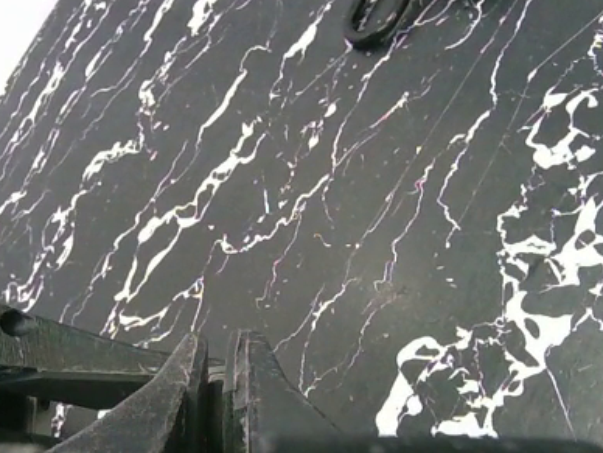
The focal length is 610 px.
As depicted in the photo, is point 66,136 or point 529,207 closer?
point 529,207

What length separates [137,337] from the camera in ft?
1.229

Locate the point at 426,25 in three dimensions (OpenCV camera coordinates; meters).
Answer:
(0.070, -0.113, 0.362)

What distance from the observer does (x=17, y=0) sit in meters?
0.655

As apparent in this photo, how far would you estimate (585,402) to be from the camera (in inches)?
9.23

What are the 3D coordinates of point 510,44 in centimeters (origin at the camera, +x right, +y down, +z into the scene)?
(10.6, -9.2, 32.6)

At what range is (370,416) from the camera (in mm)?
275

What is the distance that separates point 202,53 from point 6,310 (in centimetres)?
34.2

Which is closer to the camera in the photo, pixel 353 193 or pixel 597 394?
pixel 597 394

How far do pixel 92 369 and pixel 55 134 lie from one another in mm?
426

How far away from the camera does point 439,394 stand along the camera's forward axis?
0.264m

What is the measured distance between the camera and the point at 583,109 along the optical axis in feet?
0.949

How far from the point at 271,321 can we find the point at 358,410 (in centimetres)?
7.2

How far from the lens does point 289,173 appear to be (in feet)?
1.206

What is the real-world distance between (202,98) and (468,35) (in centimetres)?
19.0

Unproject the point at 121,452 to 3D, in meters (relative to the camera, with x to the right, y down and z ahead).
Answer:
(-0.022, 0.028, 0.071)

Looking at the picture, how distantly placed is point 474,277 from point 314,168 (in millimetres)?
120

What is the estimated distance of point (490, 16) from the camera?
0.341 meters

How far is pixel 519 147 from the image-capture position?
297mm

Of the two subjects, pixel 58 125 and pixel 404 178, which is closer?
pixel 404 178

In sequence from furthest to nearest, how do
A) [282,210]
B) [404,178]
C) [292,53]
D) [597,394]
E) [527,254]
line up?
1. [292,53]
2. [282,210]
3. [404,178]
4. [527,254]
5. [597,394]

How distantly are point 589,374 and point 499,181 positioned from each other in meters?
0.098

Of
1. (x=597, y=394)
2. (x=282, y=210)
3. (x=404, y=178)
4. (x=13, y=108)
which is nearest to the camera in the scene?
(x=597, y=394)
